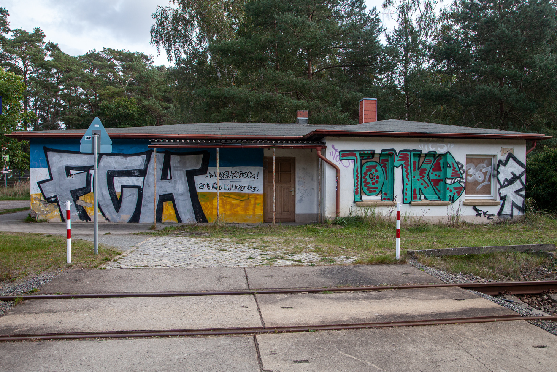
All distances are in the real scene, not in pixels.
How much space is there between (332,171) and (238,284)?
7006 millimetres

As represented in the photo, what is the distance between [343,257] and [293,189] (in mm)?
5795

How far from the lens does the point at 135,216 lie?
12513 millimetres

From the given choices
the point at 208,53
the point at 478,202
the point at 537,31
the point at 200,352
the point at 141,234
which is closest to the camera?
the point at 200,352

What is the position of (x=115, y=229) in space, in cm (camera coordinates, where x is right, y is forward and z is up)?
(-484, 1122, -128)

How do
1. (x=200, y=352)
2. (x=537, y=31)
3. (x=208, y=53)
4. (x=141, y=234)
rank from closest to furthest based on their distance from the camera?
(x=200, y=352) → (x=141, y=234) → (x=537, y=31) → (x=208, y=53)

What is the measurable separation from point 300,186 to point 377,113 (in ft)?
44.6

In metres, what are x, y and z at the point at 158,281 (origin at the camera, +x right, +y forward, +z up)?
(-1.83, 5.75, -1.45)

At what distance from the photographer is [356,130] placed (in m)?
11.9

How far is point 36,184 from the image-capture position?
12.3m

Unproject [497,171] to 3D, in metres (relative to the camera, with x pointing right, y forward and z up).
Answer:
(7.38, 12.75, 0.50)

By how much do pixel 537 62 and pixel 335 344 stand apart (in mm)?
22374

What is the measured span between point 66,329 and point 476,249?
749cm

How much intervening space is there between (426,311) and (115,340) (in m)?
3.60

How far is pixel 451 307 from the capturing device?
4.87 m

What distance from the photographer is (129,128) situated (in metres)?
13.6

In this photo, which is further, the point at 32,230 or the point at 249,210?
the point at 249,210

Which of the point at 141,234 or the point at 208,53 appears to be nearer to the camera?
the point at 141,234

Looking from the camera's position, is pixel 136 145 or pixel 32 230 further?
pixel 136 145

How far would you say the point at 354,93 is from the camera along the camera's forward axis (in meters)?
22.3

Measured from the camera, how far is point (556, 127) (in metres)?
22.1

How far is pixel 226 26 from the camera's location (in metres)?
25.2

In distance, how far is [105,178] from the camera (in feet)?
40.9
